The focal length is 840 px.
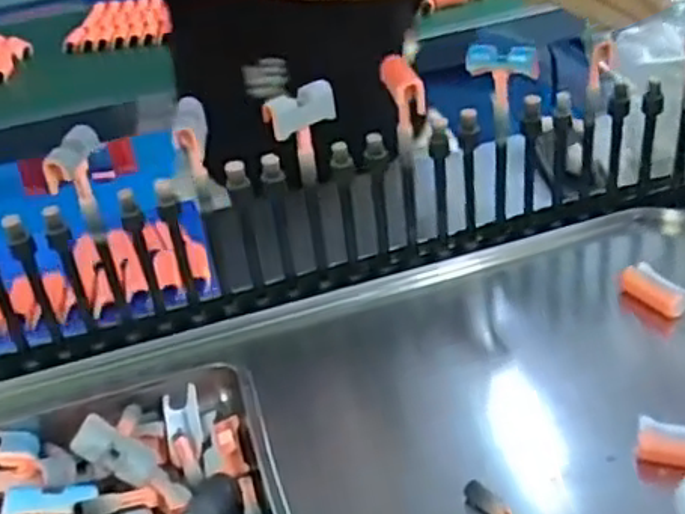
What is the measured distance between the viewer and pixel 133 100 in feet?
6.484

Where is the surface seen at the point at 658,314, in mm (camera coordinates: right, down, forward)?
(341, 62, 896)

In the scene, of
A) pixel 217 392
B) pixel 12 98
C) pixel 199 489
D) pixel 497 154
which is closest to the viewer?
pixel 199 489

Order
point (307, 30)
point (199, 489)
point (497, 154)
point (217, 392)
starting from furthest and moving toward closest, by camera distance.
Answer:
point (307, 30)
point (497, 154)
point (217, 392)
point (199, 489)

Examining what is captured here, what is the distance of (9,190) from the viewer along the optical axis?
1268mm

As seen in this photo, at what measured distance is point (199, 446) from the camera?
819 mm

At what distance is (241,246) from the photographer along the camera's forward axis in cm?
95.1

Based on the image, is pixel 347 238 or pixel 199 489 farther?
pixel 347 238

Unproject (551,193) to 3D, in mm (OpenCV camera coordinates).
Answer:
(260, -79, 1040)

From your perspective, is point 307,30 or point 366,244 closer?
point 366,244

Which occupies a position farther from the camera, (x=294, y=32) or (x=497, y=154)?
(x=294, y=32)

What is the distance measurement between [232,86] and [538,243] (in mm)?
464

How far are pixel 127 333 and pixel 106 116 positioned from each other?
111.1cm

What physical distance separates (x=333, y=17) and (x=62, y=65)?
1.062 meters

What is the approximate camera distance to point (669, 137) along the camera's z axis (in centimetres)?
99.9

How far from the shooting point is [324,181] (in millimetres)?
926

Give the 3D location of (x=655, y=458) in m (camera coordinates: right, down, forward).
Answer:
(0.278, 0.179, 0.737)

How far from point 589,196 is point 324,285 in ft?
1.200

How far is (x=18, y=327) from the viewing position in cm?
95.0

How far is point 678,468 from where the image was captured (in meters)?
0.721

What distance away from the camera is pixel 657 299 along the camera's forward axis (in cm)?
90.5

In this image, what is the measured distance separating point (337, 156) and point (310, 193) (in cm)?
5.2

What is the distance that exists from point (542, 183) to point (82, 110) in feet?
3.930
